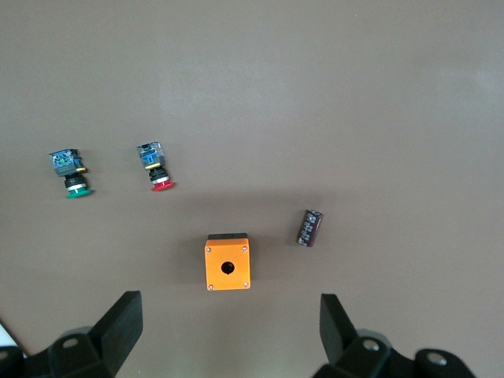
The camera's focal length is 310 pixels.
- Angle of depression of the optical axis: 79 degrees
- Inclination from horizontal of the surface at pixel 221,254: 3 degrees
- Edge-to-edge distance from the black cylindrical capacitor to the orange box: 0.09 m
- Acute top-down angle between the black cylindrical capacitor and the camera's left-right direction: 73 degrees
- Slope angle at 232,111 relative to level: 0 degrees
